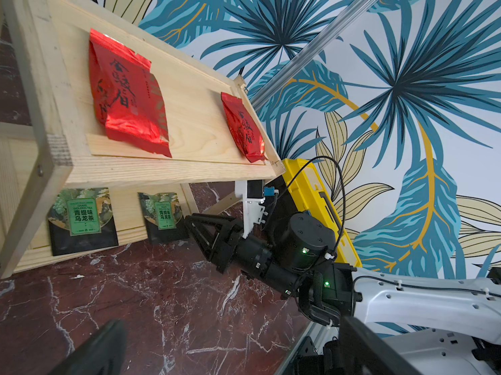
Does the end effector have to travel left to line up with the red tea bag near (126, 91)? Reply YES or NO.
YES.
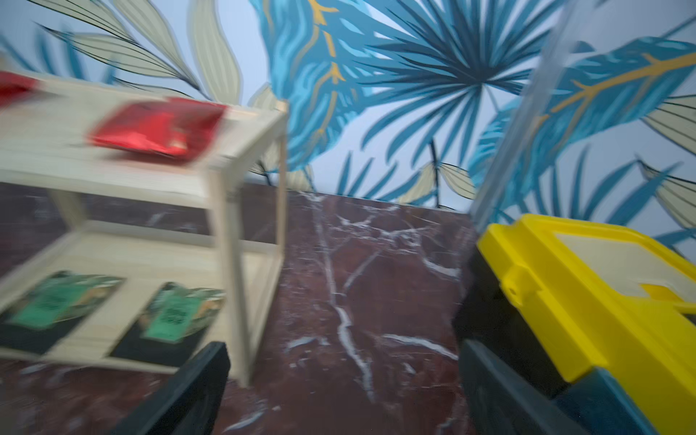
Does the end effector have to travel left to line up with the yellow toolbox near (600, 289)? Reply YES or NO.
NO.
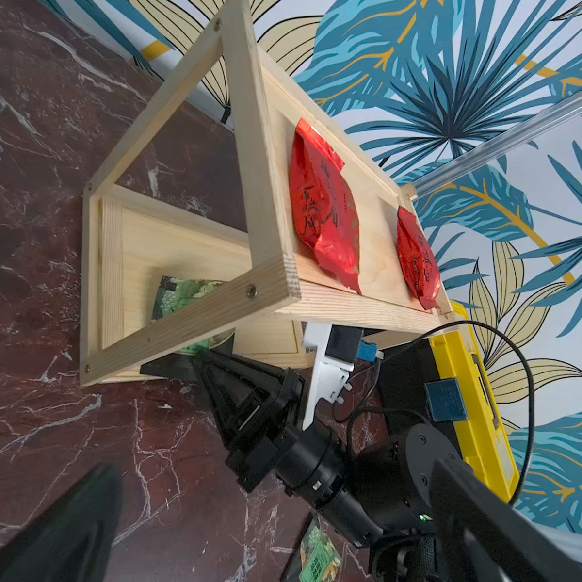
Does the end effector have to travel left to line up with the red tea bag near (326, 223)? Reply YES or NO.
NO.
